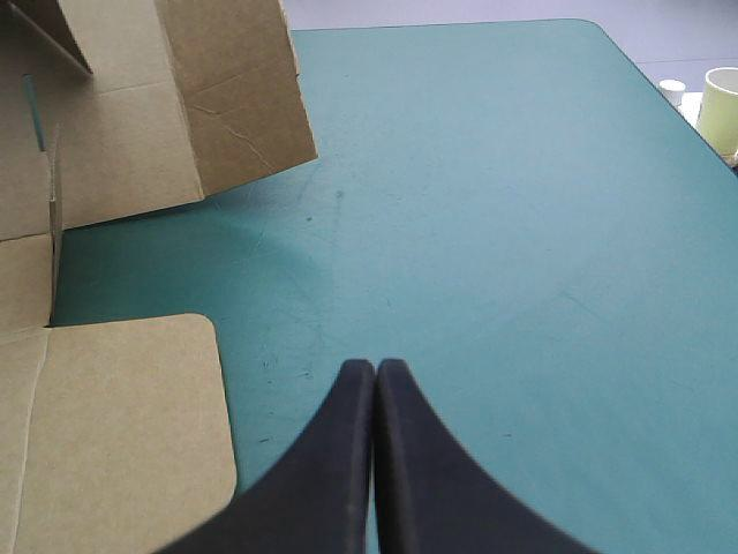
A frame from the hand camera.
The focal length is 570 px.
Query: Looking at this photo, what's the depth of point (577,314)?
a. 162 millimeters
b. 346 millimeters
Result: b
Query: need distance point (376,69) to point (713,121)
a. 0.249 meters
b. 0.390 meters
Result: b
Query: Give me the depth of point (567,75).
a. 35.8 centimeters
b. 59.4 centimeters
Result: b
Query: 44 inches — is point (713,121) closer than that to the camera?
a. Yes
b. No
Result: a
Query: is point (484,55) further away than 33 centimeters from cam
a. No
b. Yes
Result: b
